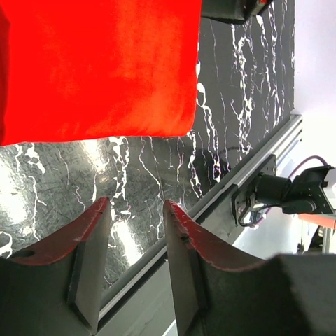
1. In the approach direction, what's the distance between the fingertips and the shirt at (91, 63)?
14.8 centimeters.
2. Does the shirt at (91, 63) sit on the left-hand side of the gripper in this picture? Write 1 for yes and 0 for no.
1
